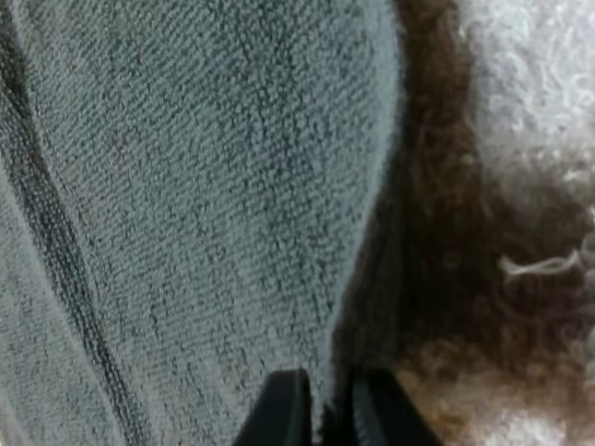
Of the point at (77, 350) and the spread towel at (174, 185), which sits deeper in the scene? the point at (77, 350)
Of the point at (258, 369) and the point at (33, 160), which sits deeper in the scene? the point at (33, 160)
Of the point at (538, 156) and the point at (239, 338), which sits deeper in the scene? the point at (239, 338)
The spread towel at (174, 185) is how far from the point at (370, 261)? 2.1 in
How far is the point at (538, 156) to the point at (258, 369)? 2.8 in
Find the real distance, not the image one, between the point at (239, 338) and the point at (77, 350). 3.0 in
